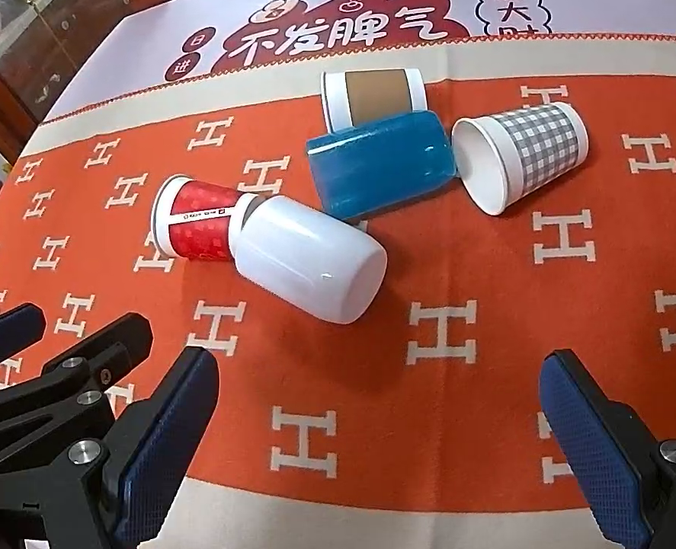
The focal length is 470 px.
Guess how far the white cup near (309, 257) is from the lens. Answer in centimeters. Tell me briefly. Approximately 30 centimeters.
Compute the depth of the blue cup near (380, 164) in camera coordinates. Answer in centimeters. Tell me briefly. 33 centimeters, roughly.
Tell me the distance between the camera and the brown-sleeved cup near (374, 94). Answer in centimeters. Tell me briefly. Roughly 36 centimeters.
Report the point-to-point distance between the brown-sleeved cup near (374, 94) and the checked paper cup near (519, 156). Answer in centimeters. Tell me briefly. ~14 centimeters
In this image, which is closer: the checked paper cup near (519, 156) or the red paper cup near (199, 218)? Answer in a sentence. That would be the checked paper cup.
